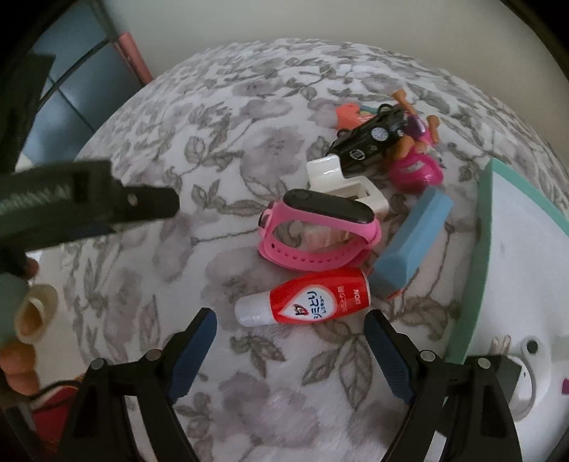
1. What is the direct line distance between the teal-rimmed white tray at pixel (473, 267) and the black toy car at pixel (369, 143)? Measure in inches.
4.2 inches.
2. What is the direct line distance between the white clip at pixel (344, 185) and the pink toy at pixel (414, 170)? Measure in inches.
1.8 inches.
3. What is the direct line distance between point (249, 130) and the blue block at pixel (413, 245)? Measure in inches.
7.4 inches.
